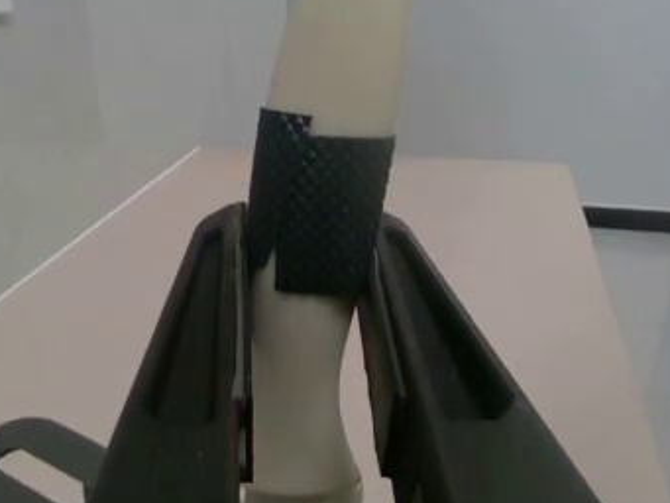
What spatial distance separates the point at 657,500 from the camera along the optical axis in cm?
40.8

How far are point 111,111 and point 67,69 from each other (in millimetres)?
106

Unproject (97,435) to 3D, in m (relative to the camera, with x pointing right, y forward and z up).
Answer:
(-0.176, 0.451, -0.135)

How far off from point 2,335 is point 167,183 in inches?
16.46

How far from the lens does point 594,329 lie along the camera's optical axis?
597 mm

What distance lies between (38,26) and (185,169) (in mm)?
383

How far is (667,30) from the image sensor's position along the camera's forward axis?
194.1 cm

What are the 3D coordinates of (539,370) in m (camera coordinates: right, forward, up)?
(0.161, 0.535, -0.095)

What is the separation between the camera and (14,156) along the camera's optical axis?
607mm

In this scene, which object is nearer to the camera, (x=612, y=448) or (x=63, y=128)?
(x=612, y=448)

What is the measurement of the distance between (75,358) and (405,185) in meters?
0.521

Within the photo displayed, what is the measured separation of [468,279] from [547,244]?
0.487 feet

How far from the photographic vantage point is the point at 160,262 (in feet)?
2.374

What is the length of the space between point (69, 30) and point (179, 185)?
0.295m

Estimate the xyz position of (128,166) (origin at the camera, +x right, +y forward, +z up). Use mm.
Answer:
(-284, 850, 118)

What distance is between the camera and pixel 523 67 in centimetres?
197.2

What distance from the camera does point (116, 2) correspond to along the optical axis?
775mm

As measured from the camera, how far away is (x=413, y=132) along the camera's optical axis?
201.9cm

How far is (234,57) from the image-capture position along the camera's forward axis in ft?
3.955
